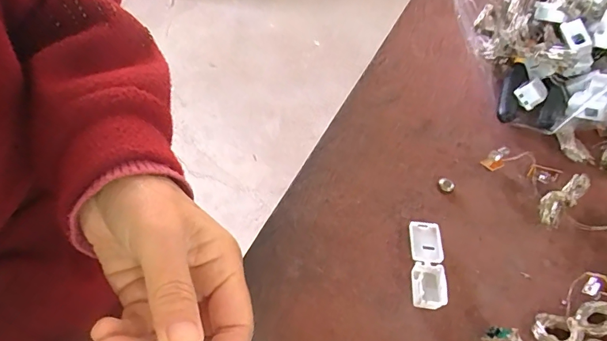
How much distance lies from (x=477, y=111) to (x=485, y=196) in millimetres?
77

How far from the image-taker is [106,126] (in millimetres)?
234

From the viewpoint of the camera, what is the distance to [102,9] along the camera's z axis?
0.284 metres

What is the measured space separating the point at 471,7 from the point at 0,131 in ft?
1.189

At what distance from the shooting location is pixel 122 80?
257 mm

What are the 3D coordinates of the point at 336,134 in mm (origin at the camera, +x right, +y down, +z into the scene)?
(26, -29, 331)

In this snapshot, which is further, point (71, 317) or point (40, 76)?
point (71, 317)

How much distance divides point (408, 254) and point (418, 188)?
0.178ft

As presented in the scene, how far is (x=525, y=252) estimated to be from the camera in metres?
0.290

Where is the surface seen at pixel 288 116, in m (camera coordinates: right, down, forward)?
(-0.046, -0.164, 1.258)

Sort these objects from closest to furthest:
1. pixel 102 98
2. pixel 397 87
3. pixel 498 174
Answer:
pixel 102 98 < pixel 498 174 < pixel 397 87

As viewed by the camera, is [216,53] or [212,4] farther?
[212,4]

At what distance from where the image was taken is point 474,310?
10.36 inches

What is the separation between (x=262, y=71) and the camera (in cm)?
134.2

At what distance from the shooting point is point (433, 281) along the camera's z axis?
271mm

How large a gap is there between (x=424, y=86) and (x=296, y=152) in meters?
0.855

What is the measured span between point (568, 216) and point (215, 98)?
3.617ft

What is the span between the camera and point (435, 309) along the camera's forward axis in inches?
10.12

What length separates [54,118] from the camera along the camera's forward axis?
0.794ft

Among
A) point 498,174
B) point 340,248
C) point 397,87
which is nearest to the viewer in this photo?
point 340,248

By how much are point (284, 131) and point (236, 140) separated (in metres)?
0.143

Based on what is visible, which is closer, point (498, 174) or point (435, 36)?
point (498, 174)

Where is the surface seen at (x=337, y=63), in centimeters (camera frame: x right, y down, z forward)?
(11.3, -35.3, 136.5)
